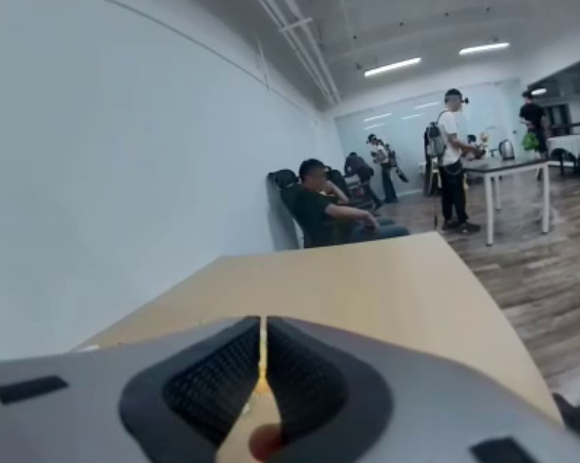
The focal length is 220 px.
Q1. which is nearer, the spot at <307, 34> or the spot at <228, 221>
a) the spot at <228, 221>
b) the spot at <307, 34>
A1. a

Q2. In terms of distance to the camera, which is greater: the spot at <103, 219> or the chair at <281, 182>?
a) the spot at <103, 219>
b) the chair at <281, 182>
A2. b

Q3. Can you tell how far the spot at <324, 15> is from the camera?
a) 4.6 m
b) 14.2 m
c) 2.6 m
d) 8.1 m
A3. c

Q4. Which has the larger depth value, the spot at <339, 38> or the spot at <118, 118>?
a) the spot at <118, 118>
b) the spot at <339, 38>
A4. b

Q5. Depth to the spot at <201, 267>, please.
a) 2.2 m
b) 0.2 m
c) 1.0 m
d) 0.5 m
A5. c

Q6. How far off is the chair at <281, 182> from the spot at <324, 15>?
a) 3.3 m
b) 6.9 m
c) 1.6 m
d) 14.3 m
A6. a

